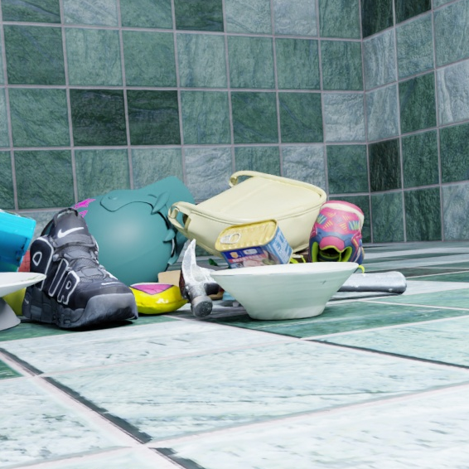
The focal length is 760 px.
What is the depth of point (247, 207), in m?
1.192
